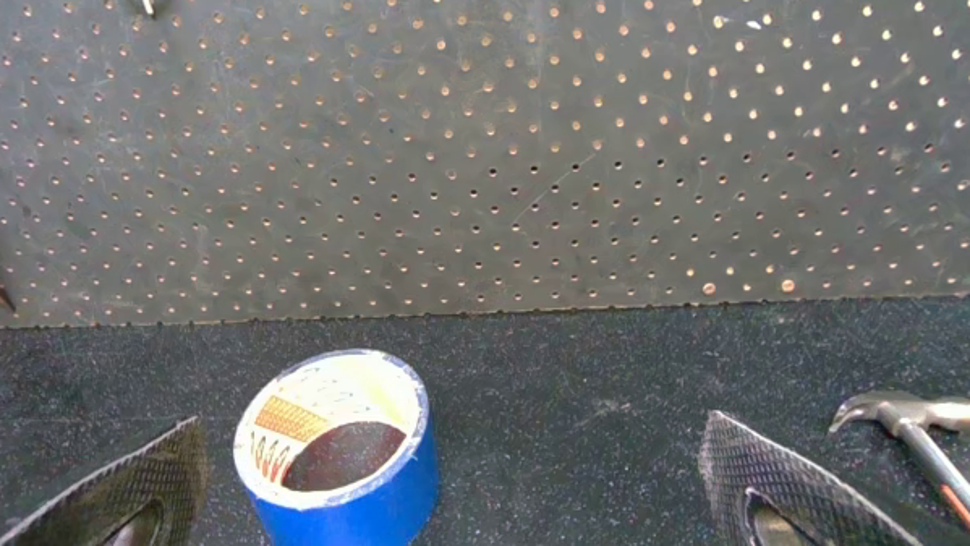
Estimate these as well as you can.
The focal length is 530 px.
fingertip-to-tape roll at (336, 447) lateral offset:
left: 2.6 inches
